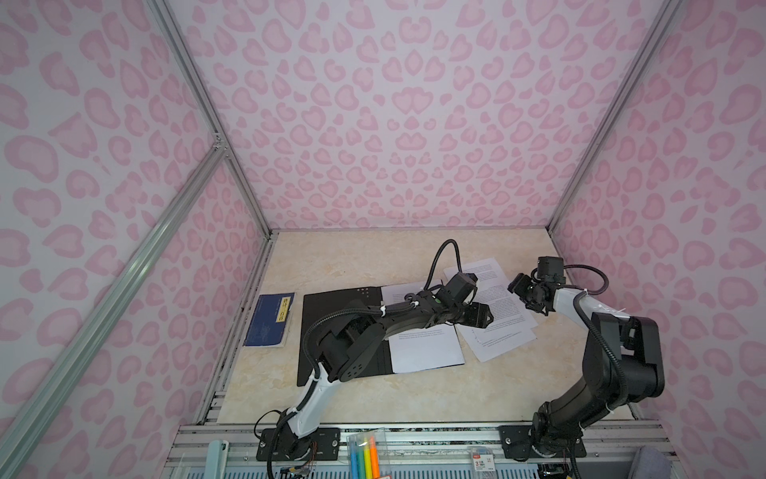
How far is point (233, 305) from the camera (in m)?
1.05
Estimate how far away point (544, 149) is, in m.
1.00
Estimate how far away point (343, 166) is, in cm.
104.9
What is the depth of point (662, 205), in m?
0.77
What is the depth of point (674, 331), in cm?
73.8
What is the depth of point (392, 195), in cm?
114.3
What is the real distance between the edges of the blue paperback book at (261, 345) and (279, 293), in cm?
17.6
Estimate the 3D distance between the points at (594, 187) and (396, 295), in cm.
76.8
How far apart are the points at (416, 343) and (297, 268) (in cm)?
52.3
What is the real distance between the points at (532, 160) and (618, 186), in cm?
26.7
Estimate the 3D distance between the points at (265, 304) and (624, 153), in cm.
121.2
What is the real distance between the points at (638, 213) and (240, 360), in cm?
123.4
